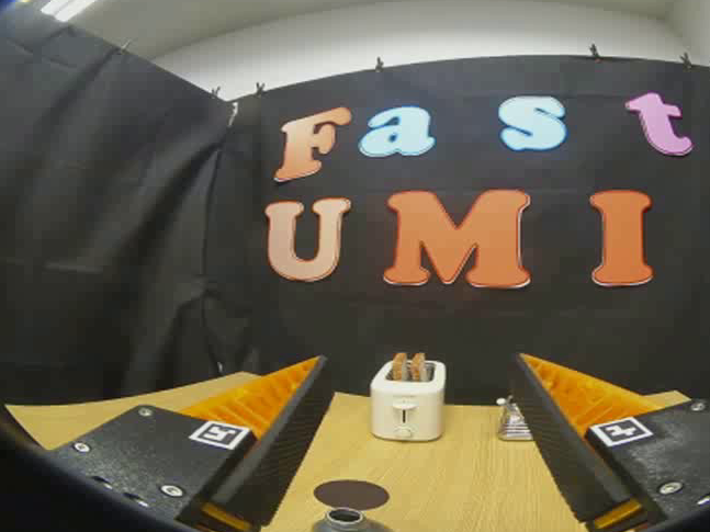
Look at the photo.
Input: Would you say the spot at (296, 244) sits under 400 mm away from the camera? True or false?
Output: false
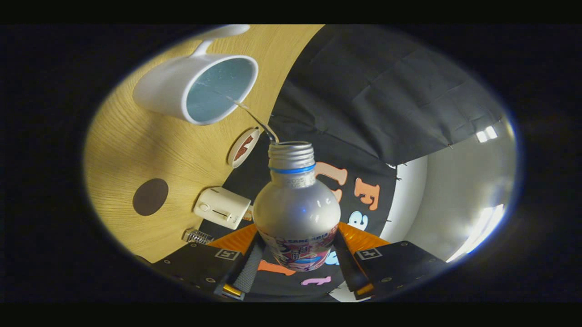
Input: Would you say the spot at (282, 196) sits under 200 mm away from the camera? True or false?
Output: true
